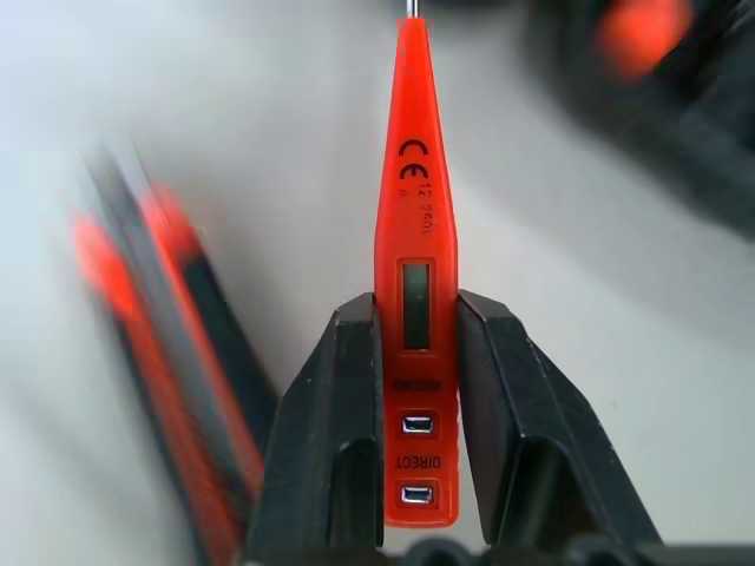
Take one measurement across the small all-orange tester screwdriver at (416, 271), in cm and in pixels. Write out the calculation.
Physical size ≈ 1.6 cm
Endpoints: (374, 271), (456, 271)
Apparent size = 456 - 374 = 82 px
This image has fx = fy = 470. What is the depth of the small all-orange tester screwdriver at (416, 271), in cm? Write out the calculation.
Depth = focal length * physical size / apparent size = 470 * 1.6 / 82 = 9.2 cm
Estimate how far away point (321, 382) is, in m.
0.068
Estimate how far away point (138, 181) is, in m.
0.132
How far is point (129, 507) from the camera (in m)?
0.119
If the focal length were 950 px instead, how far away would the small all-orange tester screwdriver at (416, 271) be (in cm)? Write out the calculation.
Depth = focal length * physical size / apparent size = 950 * 1.6 / 82 = 18.5 cm
